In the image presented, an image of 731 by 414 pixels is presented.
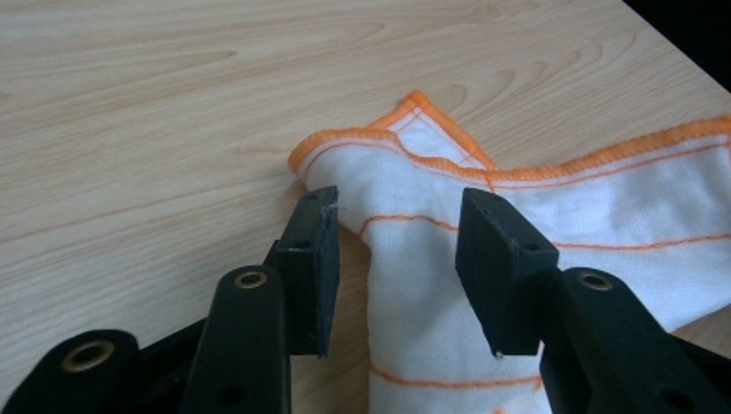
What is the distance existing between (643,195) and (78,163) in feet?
0.772

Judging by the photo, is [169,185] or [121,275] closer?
[121,275]

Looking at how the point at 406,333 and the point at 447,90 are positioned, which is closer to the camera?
the point at 406,333

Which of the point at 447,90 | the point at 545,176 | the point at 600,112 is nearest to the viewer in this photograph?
the point at 545,176

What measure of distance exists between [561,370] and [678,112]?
1.026 ft

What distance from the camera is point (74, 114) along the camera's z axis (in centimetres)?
15.0

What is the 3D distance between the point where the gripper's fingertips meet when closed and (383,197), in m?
0.013

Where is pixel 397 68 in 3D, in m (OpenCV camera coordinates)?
(0.019, -0.082, 0.219)

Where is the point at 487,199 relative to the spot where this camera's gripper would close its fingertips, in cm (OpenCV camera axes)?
(2.1, -1.0, -1.8)

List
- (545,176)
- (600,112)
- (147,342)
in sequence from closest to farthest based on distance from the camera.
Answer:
1. (147,342)
2. (545,176)
3. (600,112)

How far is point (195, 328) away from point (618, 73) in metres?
0.342

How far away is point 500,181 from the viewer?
184 mm

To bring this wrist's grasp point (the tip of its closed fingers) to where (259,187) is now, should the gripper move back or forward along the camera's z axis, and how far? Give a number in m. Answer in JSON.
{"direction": "forward", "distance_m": 0.042}

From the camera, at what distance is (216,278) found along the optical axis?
133mm

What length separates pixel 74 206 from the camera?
0.433ft

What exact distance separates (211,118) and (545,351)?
15.5cm

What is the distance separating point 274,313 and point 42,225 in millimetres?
115

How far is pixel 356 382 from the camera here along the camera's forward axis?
0.420ft

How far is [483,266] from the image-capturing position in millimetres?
88

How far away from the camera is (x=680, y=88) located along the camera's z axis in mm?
305

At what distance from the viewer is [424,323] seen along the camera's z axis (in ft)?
0.326

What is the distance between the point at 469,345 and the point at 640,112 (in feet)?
0.863

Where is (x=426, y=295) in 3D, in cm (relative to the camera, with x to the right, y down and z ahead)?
(1.7, 2.4, 10.3)

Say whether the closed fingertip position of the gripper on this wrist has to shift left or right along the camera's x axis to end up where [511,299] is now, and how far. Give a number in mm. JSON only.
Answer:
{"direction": "right", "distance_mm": 20}

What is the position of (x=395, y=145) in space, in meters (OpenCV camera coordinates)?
(0.011, -0.023, 0.142)

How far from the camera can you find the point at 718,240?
0.156 m

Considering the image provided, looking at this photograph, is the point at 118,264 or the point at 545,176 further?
the point at 545,176
